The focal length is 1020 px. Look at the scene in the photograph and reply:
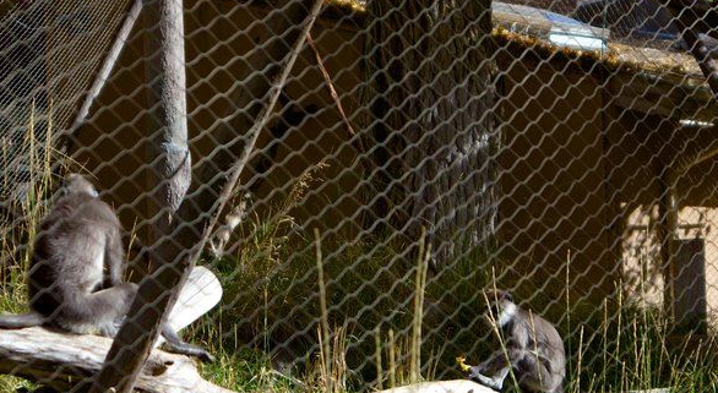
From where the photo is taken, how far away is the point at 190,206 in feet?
8.11

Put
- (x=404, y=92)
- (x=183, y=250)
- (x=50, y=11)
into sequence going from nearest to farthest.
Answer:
(x=183, y=250) < (x=404, y=92) < (x=50, y=11)

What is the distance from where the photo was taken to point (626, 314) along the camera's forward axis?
21.3 ft

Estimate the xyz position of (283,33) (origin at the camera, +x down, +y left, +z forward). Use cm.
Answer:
(-39, 18, 251)

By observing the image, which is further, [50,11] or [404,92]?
[50,11]

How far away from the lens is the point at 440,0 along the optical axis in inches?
276

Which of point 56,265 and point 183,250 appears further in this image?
point 56,265

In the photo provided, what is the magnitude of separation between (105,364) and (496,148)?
210 inches

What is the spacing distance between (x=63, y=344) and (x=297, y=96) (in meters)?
6.46

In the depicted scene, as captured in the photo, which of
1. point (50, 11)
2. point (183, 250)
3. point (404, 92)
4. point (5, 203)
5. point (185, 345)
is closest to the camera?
point (183, 250)

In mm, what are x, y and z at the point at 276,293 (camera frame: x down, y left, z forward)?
(617, 527, 6487)

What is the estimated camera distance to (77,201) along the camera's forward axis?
4.36 metres

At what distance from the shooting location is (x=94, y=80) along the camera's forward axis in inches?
287

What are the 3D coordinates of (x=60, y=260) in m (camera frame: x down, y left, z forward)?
(0.26, 1.20, 4.07)

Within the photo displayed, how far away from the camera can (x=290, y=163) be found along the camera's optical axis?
9.20 metres

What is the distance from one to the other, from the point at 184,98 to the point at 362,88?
4701 millimetres

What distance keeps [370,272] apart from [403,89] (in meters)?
1.45

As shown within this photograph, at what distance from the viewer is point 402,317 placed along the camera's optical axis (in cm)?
611

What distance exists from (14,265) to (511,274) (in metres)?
3.96

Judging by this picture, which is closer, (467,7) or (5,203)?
(5,203)

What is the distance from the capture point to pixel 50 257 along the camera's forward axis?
160 inches

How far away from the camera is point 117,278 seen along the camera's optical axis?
4396mm

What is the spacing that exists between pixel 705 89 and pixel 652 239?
2081mm
